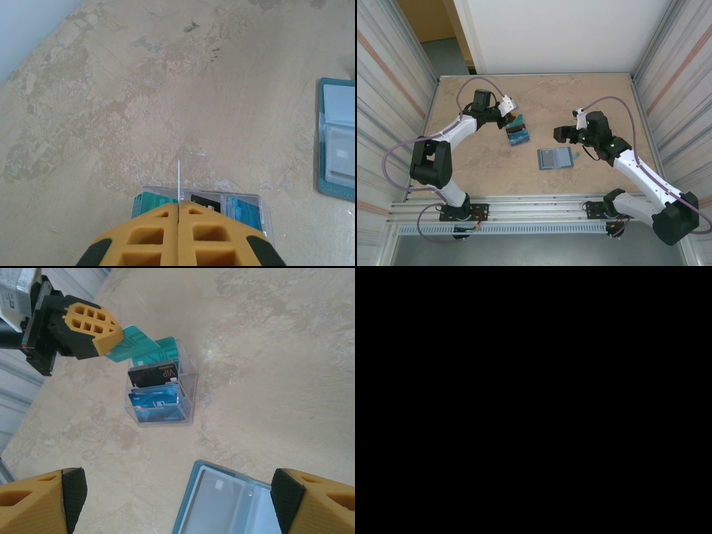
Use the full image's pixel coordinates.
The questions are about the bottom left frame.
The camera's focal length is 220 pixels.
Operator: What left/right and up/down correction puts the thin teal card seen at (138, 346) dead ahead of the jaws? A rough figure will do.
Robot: 53 mm left, 5 mm up
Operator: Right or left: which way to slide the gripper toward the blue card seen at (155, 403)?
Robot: Left
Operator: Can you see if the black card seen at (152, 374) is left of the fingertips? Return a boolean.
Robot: True
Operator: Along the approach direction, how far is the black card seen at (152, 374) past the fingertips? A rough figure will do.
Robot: 255 mm
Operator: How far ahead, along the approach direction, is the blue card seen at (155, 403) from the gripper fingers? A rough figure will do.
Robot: 234 mm
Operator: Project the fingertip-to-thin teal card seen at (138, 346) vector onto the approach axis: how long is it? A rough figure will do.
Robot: 224 mm
